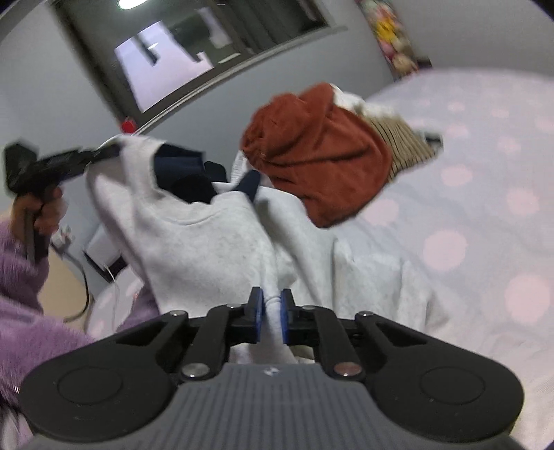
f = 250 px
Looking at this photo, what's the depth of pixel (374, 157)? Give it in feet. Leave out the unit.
1.5
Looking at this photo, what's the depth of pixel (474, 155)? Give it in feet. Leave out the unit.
1.2
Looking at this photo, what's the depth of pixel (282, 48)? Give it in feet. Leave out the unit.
4.8
